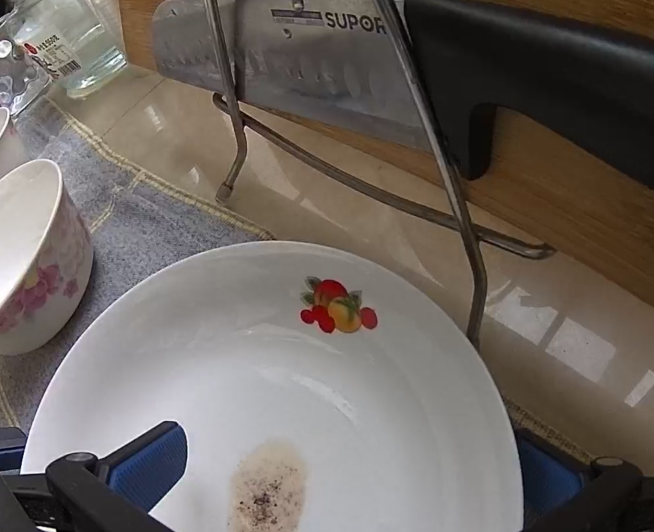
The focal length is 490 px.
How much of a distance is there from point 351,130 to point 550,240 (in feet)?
0.229

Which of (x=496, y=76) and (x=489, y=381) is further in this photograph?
(x=489, y=381)

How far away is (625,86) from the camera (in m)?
0.071

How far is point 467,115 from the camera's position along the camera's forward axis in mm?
106

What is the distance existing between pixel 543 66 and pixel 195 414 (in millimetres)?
161

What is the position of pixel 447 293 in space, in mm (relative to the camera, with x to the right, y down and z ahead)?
(45, 10, 179)

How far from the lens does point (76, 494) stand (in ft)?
0.230

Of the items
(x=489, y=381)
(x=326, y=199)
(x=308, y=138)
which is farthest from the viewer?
(x=308, y=138)

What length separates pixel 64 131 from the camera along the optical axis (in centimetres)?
35.2

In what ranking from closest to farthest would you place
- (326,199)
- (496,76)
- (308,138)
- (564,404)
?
(496,76) < (564,404) < (326,199) < (308,138)

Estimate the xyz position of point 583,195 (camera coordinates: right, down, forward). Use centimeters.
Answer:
(6.1, -1.8, 10.6)

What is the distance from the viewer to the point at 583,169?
0.332 ft

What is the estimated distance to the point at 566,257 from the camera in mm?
174

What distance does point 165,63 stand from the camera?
0.720 ft

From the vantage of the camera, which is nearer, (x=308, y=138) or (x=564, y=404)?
(x=564, y=404)

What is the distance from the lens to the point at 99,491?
0.237 ft

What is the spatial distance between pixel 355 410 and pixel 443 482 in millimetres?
40

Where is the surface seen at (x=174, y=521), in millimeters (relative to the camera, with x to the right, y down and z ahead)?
(-57, 92, 157)

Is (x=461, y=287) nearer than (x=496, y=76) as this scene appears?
No

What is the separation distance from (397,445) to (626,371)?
0.084 m

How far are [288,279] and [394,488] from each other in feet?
0.263

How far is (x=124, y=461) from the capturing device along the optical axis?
0.097m

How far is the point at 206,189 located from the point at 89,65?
0.227 metres
